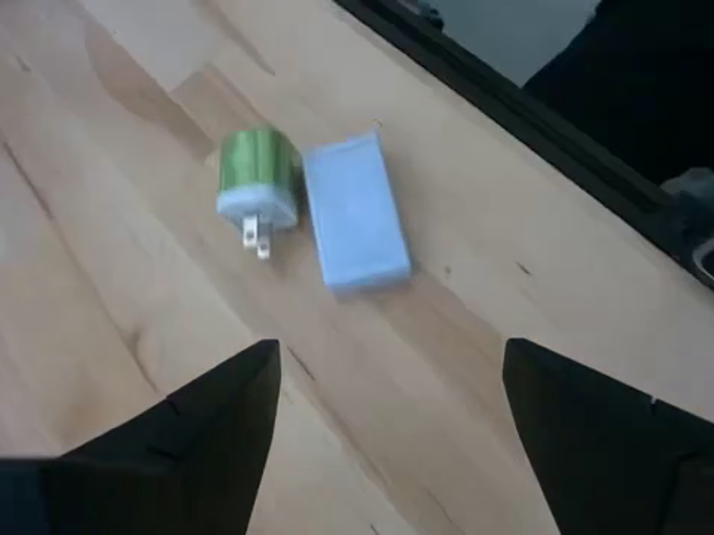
At what distance from the camera does the green plug block at pixel 256,176 appear?
(A) 18.0 cm (B) 32.9 cm (C) 60.2 cm
Answer: (A)
distance camera the pale blue rectangle at pixel 357,211
(A) 9.2 cm (B) 4.6 cm (C) 2.3 cm (D) 18.4 cm
Answer: (D)
Could you figure out which of the spot at 213,277 and the spot at 423,391 is farther away?
(A) the spot at 213,277 (B) the spot at 423,391
Answer: (A)
Work out how much farther the spot at 94,36 lies from the camera than the spot at 158,205 does.
(A) 7.3 cm (B) 13.7 cm (C) 3.9 cm
Answer: (C)
If you measured straight from the spot at 20,219 to the pale blue rectangle at pixel 357,211 with a ruler, what would you get?
(A) 8.5 cm (B) 33.3 cm (C) 16.8 cm
Answer: (C)
What's the depth of the spot at 43,363 in this frame?
(A) 32.4 cm (B) 20.3 cm (C) 52.0 cm
Answer: (B)
